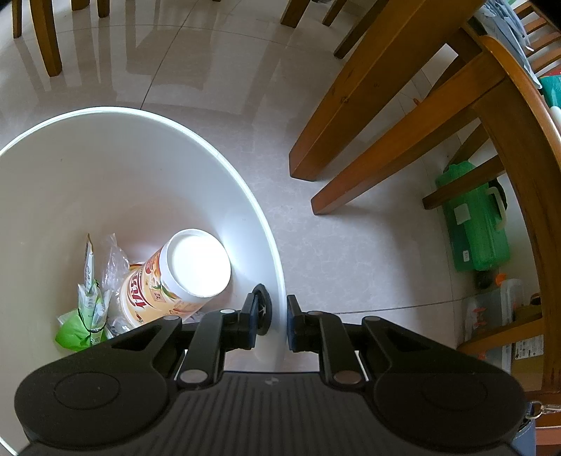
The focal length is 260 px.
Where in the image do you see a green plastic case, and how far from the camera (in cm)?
[473, 224], 55.9 cm

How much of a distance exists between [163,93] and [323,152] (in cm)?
37.5

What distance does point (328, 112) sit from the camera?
0.348 metres

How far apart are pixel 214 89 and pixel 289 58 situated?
0.305 meters

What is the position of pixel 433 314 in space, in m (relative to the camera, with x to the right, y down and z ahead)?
(0.398, 0.183, 0.529)

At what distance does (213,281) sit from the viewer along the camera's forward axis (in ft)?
0.550

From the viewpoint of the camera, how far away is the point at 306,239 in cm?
46.6

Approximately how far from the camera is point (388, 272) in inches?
20.13

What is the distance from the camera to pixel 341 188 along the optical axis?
15.62 inches

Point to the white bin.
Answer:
[224,164]

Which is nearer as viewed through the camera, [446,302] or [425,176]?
[446,302]

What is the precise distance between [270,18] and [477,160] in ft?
2.964

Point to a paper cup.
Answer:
(175, 280)

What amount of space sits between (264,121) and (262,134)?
0.126 ft

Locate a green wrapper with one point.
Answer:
[82, 315]

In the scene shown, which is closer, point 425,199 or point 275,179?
point 275,179

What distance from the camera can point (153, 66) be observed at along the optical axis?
48.2 centimetres

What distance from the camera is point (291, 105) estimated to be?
569 millimetres

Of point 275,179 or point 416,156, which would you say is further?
point 275,179

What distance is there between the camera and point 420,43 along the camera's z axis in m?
0.189

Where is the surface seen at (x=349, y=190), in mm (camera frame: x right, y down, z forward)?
(118, -77, 383)
